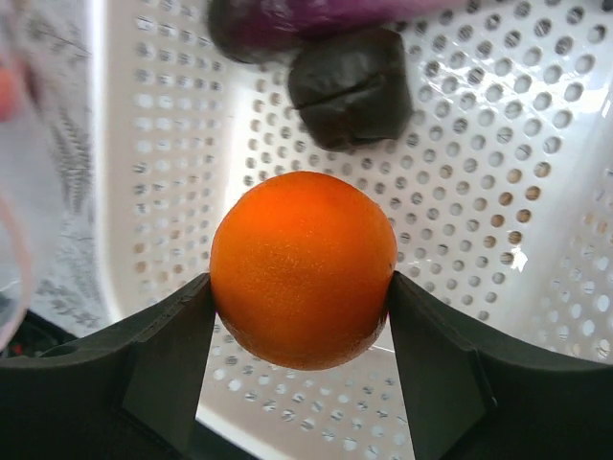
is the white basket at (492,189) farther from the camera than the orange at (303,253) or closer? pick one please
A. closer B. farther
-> B
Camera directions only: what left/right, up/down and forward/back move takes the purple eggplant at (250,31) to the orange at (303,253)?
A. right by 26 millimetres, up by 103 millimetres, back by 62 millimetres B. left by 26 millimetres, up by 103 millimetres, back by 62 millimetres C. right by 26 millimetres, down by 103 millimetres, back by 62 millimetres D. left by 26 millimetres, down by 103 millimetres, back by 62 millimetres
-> C
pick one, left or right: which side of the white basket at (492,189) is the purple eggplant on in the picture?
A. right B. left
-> B
